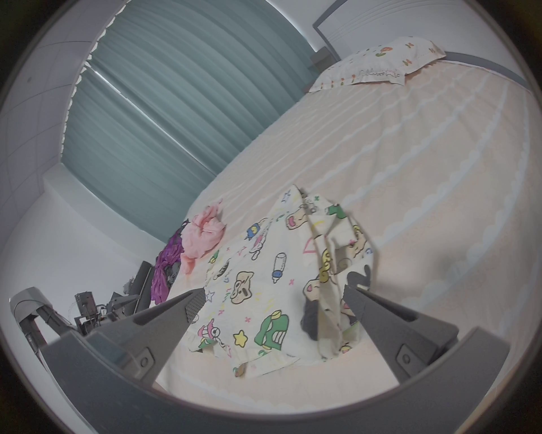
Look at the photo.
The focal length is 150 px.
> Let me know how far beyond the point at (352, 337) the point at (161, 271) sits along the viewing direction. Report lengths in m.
0.445
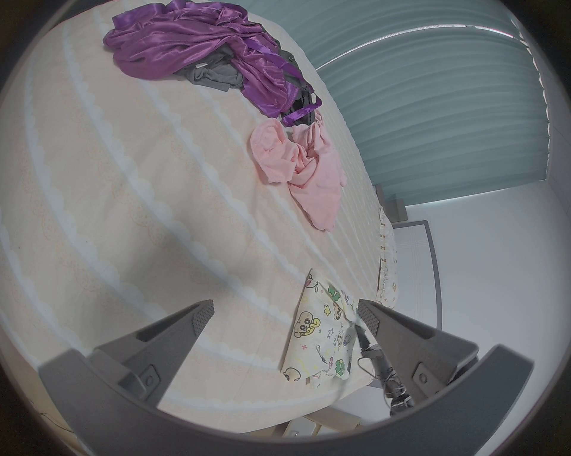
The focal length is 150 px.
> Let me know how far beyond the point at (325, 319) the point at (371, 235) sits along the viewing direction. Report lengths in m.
0.562
